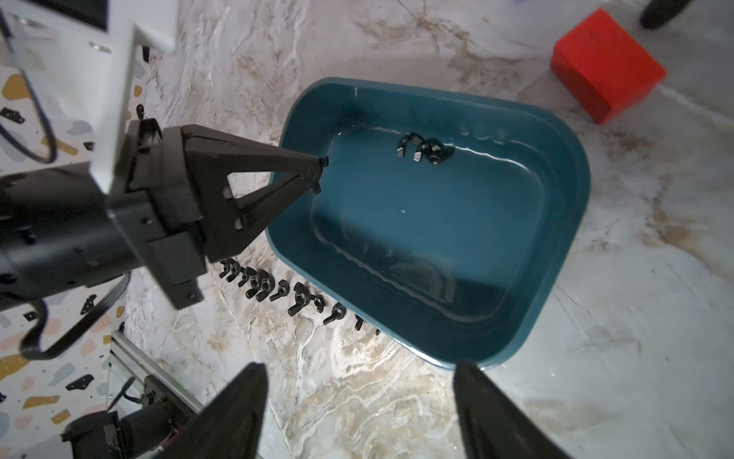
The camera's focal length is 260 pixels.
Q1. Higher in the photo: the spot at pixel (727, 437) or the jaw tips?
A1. In the photo, the jaw tips appear higher than the spot at pixel (727, 437).

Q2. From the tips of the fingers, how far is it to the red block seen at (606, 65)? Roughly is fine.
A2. The distance separating the red block seen at (606, 65) from the fingertips is 0.22 meters.

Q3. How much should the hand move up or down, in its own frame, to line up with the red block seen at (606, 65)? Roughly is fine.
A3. For the arm to point straight at the red block seen at (606, 65), its up/down shift in the gripper's frame is 0.10 meters up.

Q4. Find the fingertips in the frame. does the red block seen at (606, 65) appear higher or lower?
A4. In the frame, the red block seen at (606, 65) appears higher than the fingertips.

